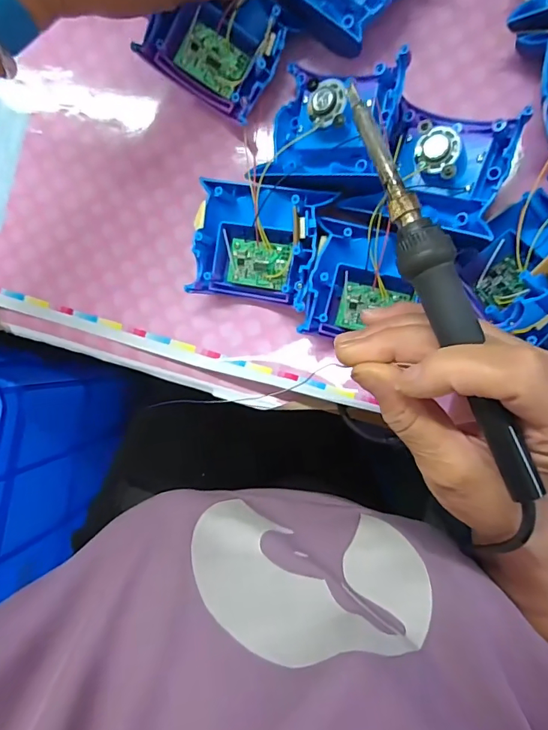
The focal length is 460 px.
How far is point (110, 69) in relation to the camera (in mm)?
343

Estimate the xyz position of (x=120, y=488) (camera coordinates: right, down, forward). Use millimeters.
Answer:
(-144, 117, 431)

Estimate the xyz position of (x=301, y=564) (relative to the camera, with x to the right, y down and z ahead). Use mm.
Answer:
(17, 119, 274)

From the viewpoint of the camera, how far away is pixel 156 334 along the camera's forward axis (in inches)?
13.41

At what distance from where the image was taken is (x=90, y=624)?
0.204 meters

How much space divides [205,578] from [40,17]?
291mm

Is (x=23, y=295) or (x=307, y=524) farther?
(x=23, y=295)

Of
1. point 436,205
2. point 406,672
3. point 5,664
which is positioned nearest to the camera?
point 5,664

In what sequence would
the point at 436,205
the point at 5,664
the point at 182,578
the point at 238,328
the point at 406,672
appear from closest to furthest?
the point at 5,664 → the point at 406,672 → the point at 182,578 → the point at 436,205 → the point at 238,328

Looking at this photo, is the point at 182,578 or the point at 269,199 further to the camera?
the point at 269,199

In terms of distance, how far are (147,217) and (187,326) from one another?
88mm

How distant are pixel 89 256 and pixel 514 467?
1.025 feet

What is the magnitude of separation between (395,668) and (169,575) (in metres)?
0.117

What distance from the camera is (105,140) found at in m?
0.340

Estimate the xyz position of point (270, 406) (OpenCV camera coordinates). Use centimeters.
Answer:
(-0.3, 3.0, 33.2)

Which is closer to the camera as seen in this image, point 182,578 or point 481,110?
point 182,578

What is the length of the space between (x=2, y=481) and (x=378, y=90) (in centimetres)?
53.0

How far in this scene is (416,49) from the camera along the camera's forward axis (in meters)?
0.311

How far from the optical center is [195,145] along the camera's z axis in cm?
33.3

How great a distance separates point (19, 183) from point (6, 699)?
12.92 inches

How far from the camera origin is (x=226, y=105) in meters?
0.313

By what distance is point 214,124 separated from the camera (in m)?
0.331

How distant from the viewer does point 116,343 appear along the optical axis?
34.7 cm
